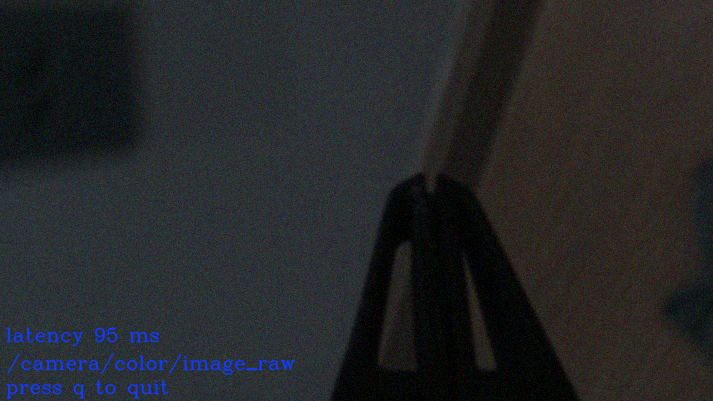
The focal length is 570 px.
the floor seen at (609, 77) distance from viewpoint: 0.399 m
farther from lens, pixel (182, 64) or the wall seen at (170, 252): the wall seen at (170, 252)
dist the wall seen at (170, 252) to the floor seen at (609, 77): 0.320 m
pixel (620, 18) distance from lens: 0.385 m
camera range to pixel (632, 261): 0.412 m
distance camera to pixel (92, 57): 0.273 m
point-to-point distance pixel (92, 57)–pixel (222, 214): 0.134 m
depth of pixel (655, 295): 0.403 m
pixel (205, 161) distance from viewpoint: 0.346 m
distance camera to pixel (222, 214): 0.377 m
